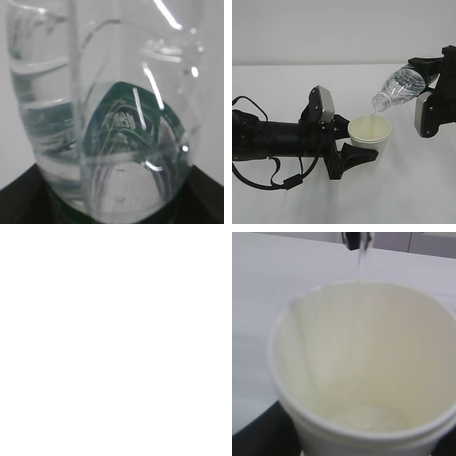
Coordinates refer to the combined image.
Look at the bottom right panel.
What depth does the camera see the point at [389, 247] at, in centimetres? 169.2 cm
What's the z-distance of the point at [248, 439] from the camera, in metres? 0.081 m
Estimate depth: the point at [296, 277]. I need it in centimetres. 41.6 cm
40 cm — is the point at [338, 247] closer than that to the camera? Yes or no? no
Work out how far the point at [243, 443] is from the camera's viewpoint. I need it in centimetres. 7.8 cm
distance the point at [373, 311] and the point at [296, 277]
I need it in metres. 0.321 m
